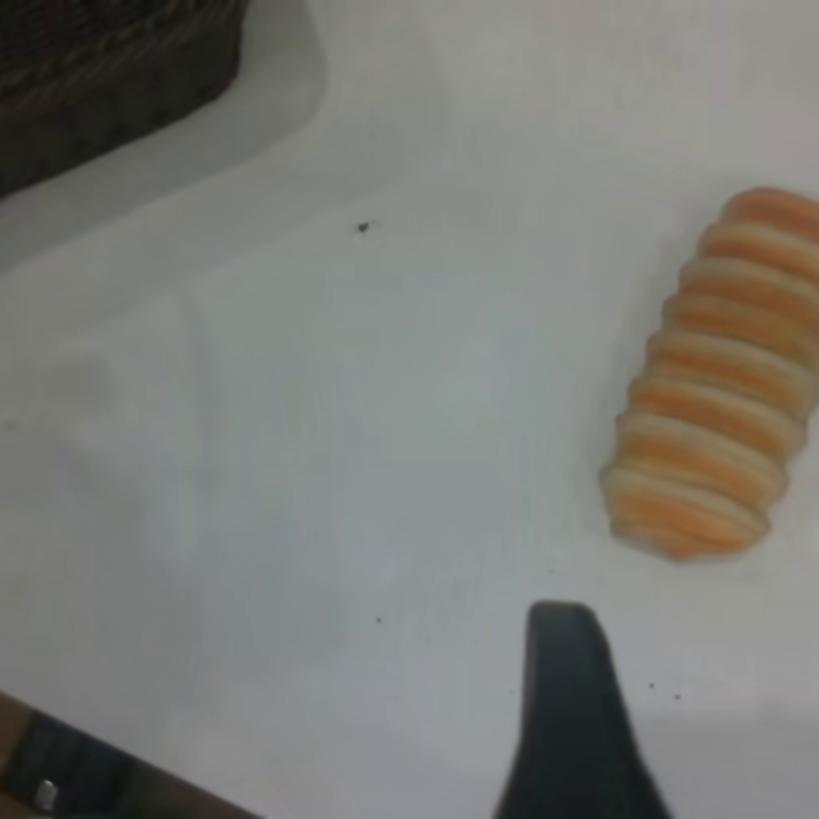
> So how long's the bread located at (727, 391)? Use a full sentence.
The real-world length of the bread located at (727, 391) comes to approximately 145 millimetres.
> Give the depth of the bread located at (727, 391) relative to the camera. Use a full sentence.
Judging by eye, the bread located at (727, 391) is 374 millimetres from the camera.
